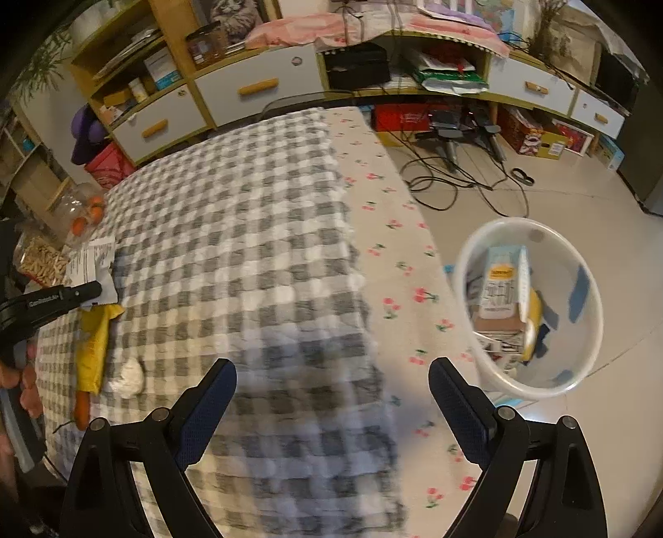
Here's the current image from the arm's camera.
How much distance separates the camera from pixel (418, 431)?
Looks like 14.9 cm.
Let me know the depth of pixel (182, 311).
Its depth is about 21.3 cm.
Tell me the distance between the camera and pixel (172, 373).
Close to 18.8 cm.
What's the camera's distance to pixel (453, 258)?
Maybe 54.2 cm.
